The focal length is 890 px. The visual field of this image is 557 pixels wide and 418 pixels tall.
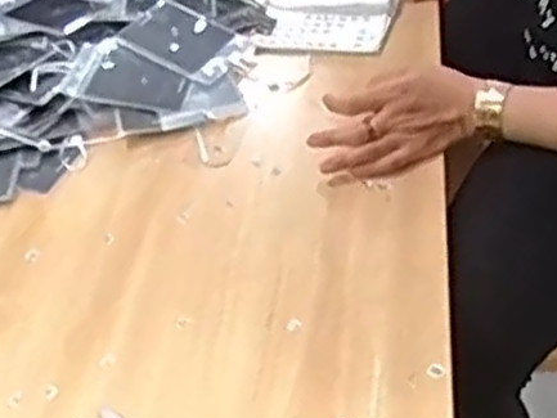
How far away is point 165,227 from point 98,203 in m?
0.074

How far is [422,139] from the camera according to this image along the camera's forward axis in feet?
2.532

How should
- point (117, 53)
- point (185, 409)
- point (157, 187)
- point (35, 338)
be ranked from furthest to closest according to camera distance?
1. point (117, 53)
2. point (157, 187)
3. point (35, 338)
4. point (185, 409)

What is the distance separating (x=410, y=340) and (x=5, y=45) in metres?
0.543

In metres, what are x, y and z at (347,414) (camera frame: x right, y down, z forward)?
(0.046, 0.136, 0.612)

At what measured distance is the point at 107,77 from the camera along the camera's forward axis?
89.3 centimetres

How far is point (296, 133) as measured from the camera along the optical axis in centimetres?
82.3

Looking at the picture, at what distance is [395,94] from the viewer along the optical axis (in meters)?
0.764

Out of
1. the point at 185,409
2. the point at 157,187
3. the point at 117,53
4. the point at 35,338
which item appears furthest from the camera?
the point at 117,53

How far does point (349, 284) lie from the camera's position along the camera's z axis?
702 millimetres

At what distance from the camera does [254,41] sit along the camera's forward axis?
95.4cm

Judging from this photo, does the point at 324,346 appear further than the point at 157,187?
No

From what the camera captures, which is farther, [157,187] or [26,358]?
[157,187]

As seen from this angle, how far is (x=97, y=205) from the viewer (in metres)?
0.800

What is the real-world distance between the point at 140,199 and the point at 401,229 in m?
0.234

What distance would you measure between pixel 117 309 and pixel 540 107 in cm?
37.7

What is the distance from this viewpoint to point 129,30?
932 millimetres

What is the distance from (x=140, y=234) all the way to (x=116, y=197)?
57mm

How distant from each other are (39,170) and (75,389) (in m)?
0.269

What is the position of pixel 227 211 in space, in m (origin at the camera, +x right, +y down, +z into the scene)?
(-0.045, 0.002, 0.775)

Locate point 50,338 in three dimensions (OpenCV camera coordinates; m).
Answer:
(-0.174, 0.098, 0.690)

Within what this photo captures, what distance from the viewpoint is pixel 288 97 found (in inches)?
34.36
